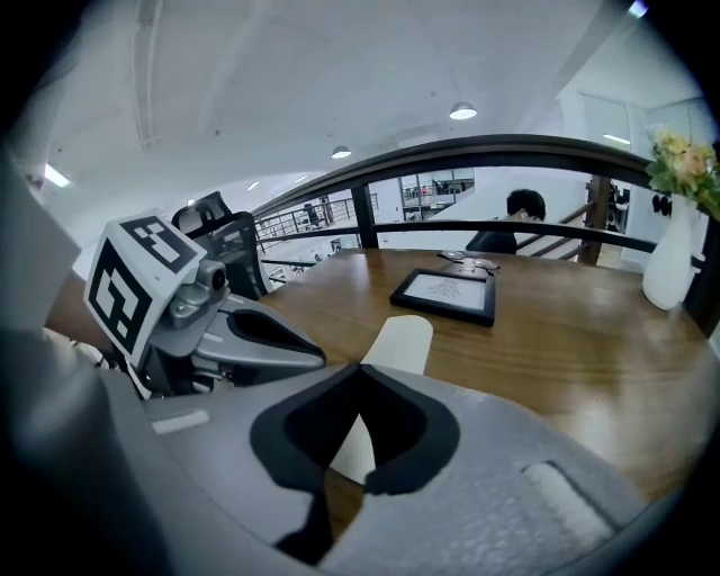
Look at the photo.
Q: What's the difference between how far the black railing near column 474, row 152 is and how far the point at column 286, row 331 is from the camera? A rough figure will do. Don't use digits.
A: seventeen centimetres
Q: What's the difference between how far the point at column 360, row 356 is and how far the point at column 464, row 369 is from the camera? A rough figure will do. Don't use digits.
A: five centimetres
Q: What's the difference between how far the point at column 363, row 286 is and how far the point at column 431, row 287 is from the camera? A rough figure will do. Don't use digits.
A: seven centimetres
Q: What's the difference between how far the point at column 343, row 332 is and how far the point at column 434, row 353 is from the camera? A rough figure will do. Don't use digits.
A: six centimetres
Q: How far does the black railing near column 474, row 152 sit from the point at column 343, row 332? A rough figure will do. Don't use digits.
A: fifty centimetres
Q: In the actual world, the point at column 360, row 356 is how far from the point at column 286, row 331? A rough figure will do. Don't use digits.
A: nine centimetres
